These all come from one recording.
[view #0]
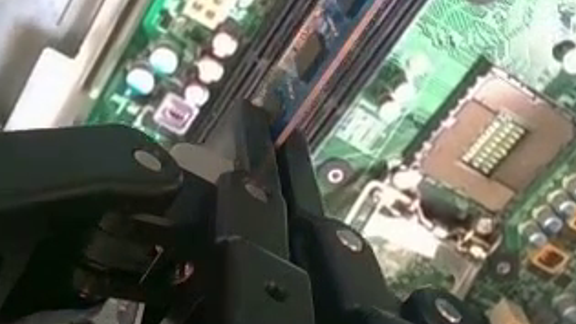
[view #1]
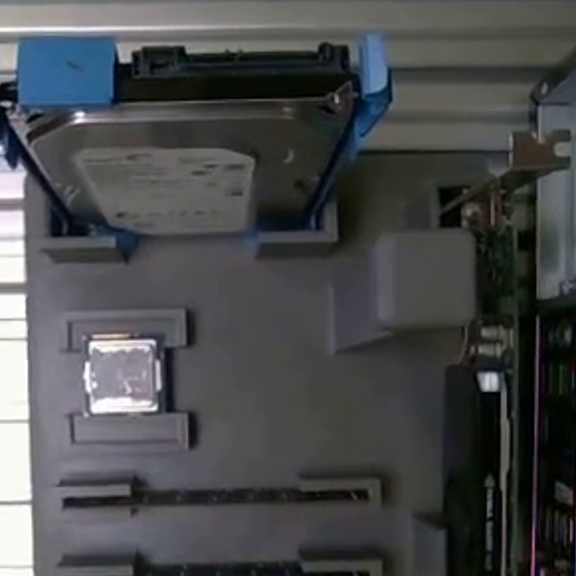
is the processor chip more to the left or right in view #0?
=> Right.
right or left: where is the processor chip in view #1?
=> Left.
